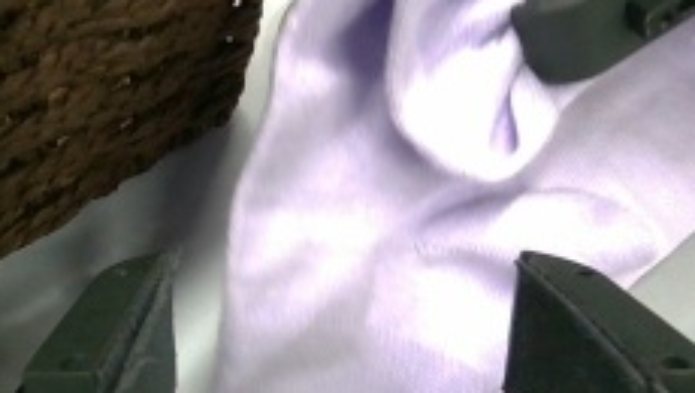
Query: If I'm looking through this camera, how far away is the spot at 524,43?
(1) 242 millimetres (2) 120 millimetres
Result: 2
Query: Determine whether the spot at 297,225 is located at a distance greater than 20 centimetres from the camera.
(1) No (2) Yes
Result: 1
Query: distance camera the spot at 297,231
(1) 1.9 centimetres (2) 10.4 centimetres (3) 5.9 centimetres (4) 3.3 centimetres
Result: 2
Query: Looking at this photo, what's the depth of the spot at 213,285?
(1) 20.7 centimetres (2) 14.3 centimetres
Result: 2
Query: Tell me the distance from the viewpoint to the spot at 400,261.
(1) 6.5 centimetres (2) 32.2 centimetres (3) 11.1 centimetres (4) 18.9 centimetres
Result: 3
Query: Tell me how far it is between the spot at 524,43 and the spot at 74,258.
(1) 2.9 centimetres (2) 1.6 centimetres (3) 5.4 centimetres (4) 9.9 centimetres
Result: 4
